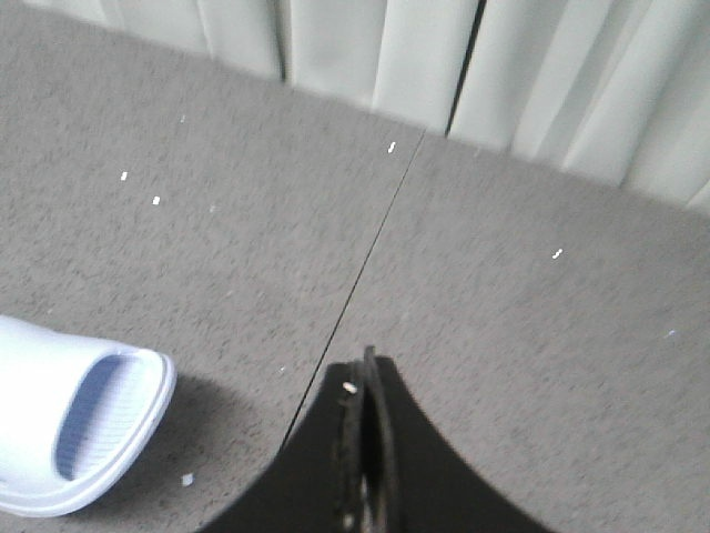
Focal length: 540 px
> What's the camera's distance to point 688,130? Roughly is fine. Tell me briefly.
The picture puts point 688,130 at a depth of 51 centimeters.
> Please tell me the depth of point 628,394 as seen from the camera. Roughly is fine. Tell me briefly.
The scene depth at point 628,394 is 44 centimeters.
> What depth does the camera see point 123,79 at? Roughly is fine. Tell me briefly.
Point 123,79 is at a depth of 62 centimeters.
